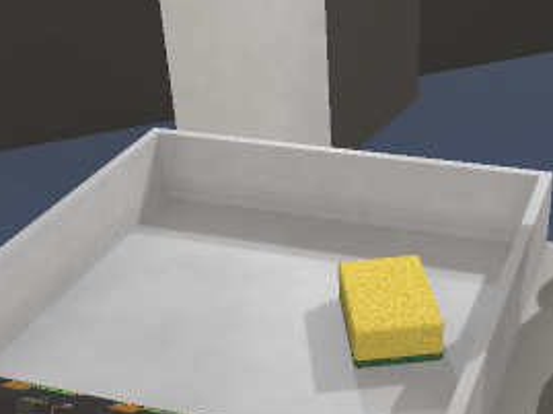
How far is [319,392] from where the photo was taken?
711 mm

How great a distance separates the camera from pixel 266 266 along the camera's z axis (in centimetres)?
88.0

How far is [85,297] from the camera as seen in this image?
0.854 m

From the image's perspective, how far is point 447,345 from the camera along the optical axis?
0.752 metres

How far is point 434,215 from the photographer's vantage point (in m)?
0.906

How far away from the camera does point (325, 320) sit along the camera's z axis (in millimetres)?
796

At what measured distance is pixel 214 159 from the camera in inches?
38.42

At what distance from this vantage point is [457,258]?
870mm
